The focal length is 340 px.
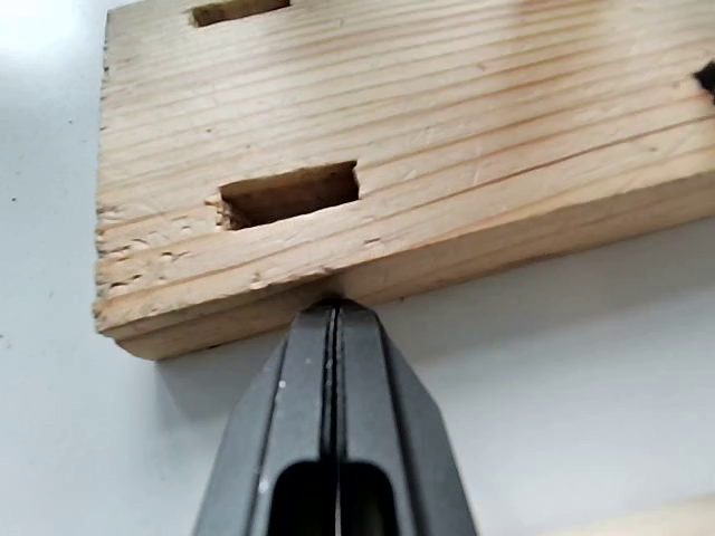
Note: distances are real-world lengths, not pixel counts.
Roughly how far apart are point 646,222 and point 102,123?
0.17 m

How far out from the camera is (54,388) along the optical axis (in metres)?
0.10

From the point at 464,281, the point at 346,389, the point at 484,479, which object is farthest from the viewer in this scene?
the point at 464,281

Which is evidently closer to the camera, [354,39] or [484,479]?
[484,479]

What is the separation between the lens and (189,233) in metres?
0.09

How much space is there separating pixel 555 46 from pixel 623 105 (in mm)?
30

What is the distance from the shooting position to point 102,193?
9.5 cm

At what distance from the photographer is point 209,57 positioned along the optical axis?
11.3cm

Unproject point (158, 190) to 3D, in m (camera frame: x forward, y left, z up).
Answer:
(0.093, 0.051, 0.027)

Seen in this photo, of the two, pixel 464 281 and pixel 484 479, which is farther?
pixel 464 281

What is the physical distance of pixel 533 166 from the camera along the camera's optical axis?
91 mm

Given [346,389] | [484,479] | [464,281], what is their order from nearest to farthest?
[346,389] < [484,479] < [464,281]

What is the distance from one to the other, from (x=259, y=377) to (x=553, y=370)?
0.267 feet

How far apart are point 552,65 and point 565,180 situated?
44 mm

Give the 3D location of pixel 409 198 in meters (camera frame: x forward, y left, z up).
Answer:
(0.087, -0.016, 0.023)

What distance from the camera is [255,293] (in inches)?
3.31

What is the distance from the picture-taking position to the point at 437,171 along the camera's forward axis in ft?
0.30

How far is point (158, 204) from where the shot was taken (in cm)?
9.1

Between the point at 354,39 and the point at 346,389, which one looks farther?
the point at 354,39

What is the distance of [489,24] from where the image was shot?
11.1cm

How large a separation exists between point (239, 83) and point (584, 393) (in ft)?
0.45

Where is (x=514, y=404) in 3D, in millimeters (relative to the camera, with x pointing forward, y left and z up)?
(93, -46, -32)

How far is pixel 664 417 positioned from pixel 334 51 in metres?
0.14
